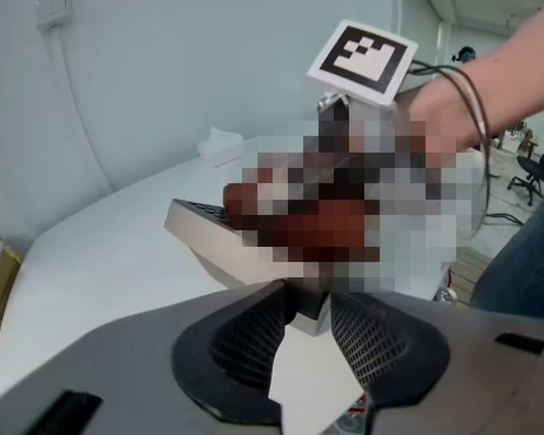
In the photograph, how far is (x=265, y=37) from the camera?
1.626ft

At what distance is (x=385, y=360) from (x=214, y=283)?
0.704 ft

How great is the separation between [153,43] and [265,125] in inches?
17.65

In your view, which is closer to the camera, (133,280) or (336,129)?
(336,129)

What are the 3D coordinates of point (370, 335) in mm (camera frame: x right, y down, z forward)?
(43, 57, 77)

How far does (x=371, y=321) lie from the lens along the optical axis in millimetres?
75

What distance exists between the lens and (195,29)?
0.39 m

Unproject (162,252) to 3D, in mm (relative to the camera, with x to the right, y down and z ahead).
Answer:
(-172, 57, 292)

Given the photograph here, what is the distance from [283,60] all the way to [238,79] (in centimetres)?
20.4

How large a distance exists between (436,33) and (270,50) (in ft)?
15.42

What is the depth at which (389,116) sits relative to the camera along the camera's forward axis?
0.326 ft

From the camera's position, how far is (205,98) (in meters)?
0.51

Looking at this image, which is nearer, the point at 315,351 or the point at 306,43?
the point at 315,351

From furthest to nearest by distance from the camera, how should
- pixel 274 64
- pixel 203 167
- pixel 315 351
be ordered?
pixel 274 64
pixel 203 167
pixel 315 351

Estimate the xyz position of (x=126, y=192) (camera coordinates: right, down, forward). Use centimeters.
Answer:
(-37.7, -5.4, 44.8)

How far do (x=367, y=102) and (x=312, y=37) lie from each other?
2.721ft

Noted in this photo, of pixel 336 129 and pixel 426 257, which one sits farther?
pixel 426 257

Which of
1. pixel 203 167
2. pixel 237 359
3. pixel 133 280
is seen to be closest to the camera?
pixel 237 359

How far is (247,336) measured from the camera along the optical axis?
0.09 metres

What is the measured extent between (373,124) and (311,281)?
11.0cm

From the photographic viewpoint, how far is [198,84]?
48.0 centimetres

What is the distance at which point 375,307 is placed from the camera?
0.08 m

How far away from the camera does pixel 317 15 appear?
1.758ft
